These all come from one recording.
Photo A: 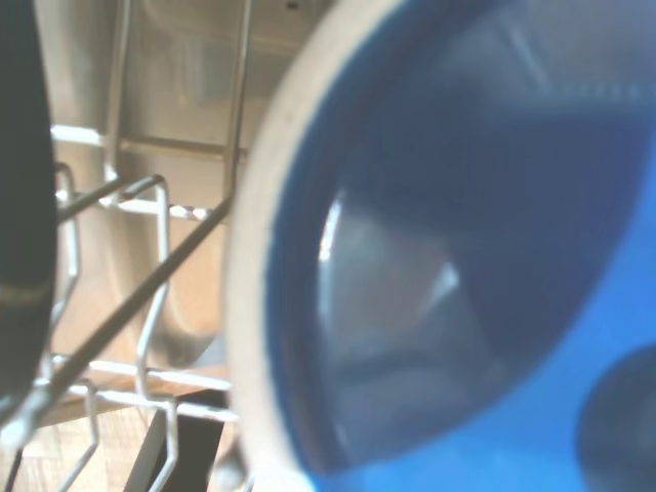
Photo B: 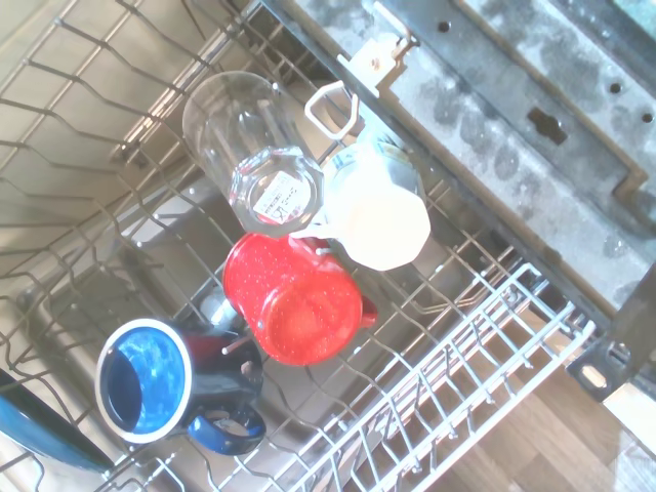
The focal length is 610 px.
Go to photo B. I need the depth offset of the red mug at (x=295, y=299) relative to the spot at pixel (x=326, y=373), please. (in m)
-0.145 m.
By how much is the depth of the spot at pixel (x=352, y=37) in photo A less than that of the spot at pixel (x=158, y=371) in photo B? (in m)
0.372 m.
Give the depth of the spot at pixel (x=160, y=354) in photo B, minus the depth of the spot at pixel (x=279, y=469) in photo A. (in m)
0.369 m.
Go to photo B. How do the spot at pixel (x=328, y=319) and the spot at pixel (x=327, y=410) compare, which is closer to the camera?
The spot at pixel (x=328, y=319).
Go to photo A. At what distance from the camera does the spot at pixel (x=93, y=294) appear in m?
0.266 m.
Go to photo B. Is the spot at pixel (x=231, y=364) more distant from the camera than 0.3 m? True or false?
True.
